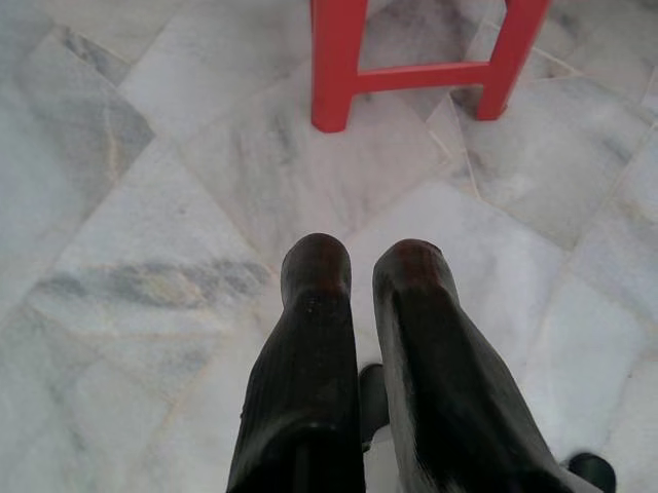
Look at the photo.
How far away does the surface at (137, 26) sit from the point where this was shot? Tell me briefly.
82.1 centimetres from the camera.
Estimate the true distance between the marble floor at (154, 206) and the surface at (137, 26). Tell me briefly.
About 39.2 centimetres, straight-line.
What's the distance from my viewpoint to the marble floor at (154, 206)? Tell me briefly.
Close to 71.7 centimetres.
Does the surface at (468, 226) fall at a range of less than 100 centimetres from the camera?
yes
